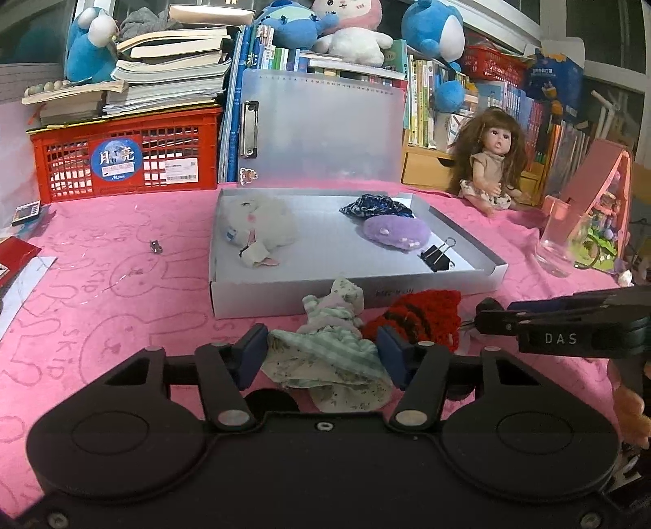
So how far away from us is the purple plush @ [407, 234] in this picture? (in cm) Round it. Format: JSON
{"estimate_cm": 34}
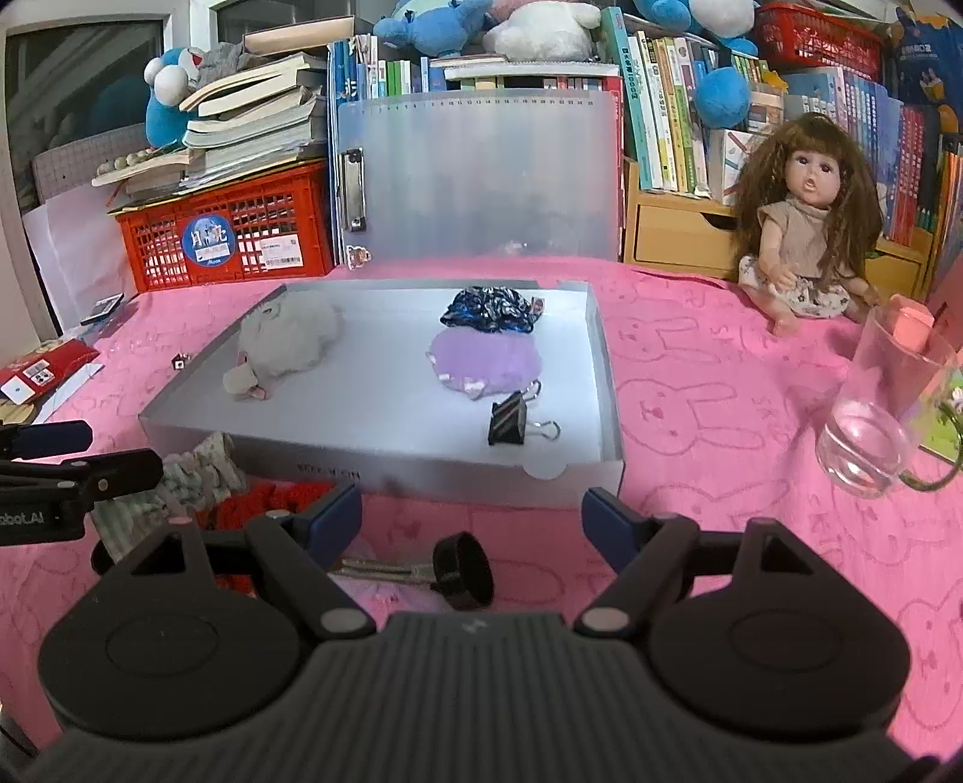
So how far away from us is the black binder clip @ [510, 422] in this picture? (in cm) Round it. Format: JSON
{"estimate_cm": 26}
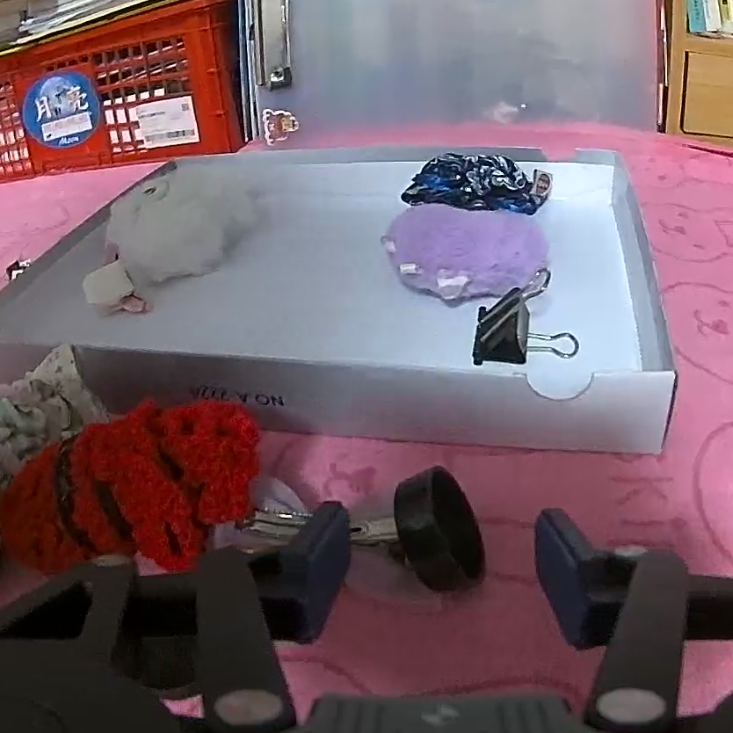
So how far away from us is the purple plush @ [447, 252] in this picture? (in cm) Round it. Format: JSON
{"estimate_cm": 28}
